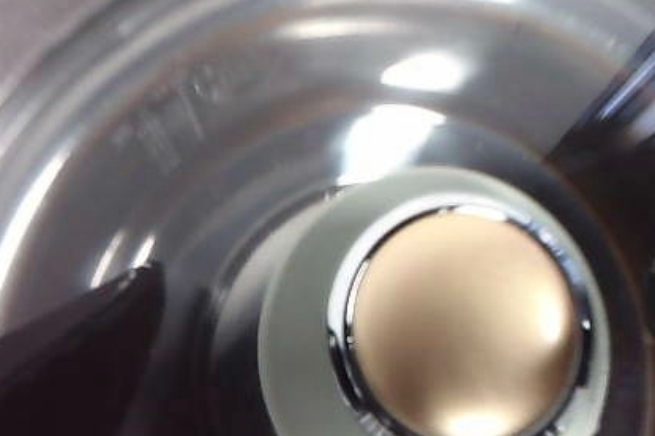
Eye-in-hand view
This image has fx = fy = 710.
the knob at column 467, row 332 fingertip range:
1.0 in
